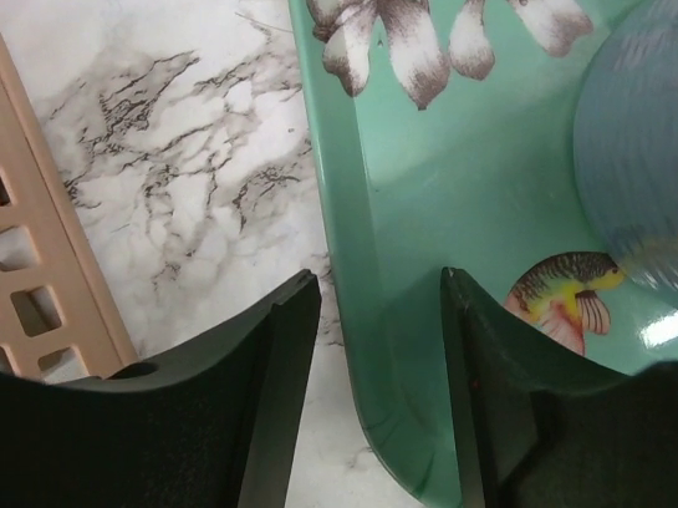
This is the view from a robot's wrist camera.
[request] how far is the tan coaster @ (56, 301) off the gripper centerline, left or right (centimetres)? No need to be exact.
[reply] left 10 cm
